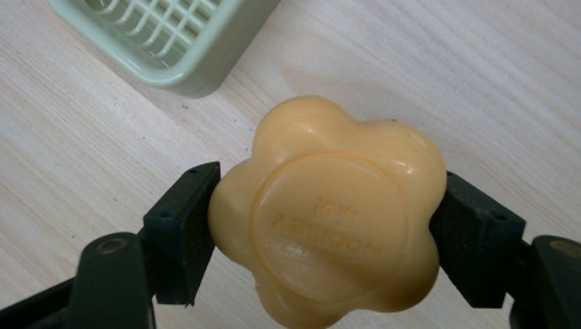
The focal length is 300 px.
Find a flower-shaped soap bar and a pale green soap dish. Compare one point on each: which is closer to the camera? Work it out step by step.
Flower-shaped soap bar: pixel (324, 206), depth ≈ 6.9 cm
Pale green soap dish: pixel (176, 40), depth ≈ 14.4 cm
Depths: 6.9 < 14.4
Answer: flower-shaped soap bar
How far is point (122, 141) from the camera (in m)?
0.17
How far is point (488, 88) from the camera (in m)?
0.14
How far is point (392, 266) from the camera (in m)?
0.07
